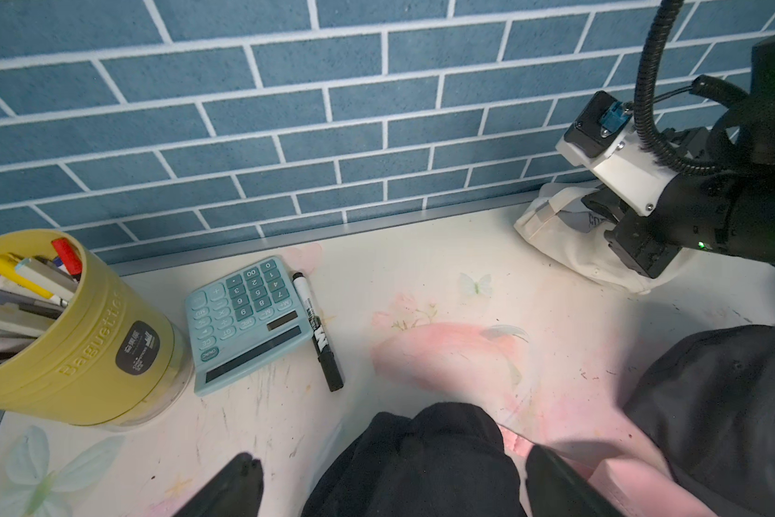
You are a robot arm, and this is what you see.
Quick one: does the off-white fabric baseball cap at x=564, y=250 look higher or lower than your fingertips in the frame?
The off-white fabric baseball cap at x=564, y=250 is higher in the frame.

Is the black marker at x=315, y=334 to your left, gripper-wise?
yes

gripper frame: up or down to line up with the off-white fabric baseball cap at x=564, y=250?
In the gripper's own frame, the vertical direction toward the off-white fabric baseball cap at x=564, y=250 is down.

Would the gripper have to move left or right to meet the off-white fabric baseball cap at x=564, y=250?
In the photo, the off-white fabric baseball cap at x=564, y=250 is found to the right of the gripper.

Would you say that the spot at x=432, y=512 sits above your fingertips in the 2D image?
No.

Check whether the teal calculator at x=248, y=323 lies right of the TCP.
no

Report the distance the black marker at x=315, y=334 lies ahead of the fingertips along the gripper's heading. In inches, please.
The forward offset of the black marker at x=315, y=334 from the gripper's fingertips along the gripper's pointing direction is 8.7in.

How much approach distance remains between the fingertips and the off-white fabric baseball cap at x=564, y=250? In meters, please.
Along the gripper's pointing direction, the off-white fabric baseball cap at x=564, y=250 lies ahead of the fingertips by 0.287m.

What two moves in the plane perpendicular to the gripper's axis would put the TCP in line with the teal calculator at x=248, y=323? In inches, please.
Aligning the claw with the teal calculator at x=248, y=323 in the gripper frame takes 6.2in left and 4.2in down.

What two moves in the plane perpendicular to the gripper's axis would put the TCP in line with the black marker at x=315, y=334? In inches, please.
In the gripper's frame, pointing the fingers straight at the black marker at x=315, y=334 calls for a shift of 3.4in left and 4.7in down.

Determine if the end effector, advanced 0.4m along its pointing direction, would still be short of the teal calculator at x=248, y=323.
no

